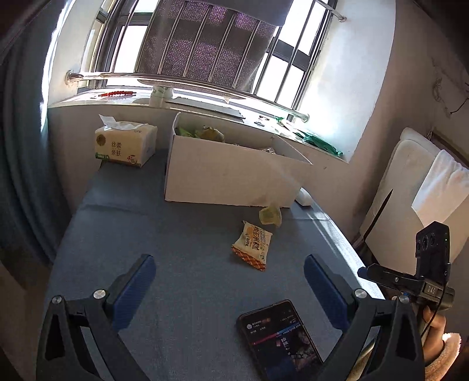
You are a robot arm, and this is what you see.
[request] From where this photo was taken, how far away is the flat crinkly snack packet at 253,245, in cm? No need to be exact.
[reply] It's about 26 centimetres away.
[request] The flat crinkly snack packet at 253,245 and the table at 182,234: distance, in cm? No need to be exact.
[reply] Approximately 11 centimetres.
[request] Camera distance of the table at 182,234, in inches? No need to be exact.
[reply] Around 10 inches.
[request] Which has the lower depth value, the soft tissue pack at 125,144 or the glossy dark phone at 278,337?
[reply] The glossy dark phone is closer to the camera.
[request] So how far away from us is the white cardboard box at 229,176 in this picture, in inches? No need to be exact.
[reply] 12 inches from the camera.
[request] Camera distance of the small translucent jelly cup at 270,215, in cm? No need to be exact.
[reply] I'd estimate 33 centimetres.
